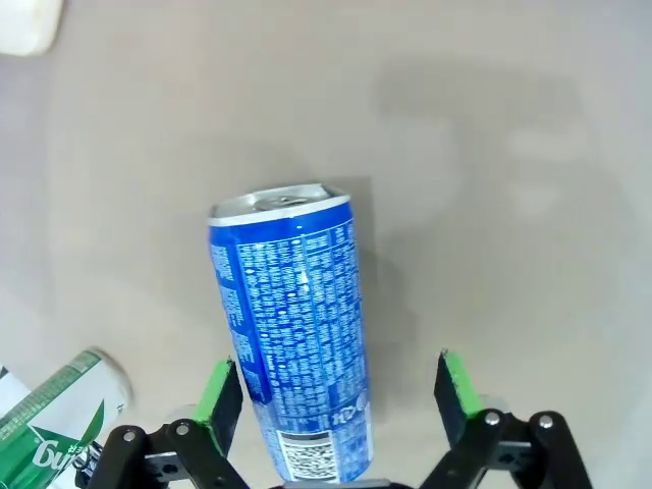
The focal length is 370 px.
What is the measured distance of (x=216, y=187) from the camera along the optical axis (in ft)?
0.541

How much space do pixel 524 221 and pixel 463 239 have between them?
0.092ft

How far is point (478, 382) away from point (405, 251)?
0.082 meters

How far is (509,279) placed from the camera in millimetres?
151

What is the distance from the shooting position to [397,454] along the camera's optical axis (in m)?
0.203

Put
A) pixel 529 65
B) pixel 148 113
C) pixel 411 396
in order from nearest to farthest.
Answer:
1. pixel 529 65
2. pixel 148 113
3. pixel 411 396

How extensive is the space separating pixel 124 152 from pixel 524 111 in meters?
0.188

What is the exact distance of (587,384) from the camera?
0.526ft

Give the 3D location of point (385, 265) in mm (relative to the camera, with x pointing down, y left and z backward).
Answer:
(6, -26, -162)

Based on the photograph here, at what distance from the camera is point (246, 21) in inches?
5.33

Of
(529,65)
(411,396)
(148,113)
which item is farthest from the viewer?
(411,396)

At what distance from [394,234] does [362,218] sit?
0.051 feet

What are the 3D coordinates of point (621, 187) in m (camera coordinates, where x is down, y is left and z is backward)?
(-0.028, -0.130, -0.125)

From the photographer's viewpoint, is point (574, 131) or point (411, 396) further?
point (411, 396)

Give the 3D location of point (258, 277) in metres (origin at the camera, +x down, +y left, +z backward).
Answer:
(0.009, 0.023, -0.124)

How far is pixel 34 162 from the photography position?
0.184 meters

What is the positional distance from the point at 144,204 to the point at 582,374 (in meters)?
0.249

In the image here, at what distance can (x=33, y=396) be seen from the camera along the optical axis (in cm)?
16.8

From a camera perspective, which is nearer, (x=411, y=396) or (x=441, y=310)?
(x=441, y=310)

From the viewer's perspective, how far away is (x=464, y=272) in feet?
0.509

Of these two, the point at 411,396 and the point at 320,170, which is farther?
the point at 411,396

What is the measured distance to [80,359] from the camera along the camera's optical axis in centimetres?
21.2

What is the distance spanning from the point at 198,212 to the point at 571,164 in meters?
0.170
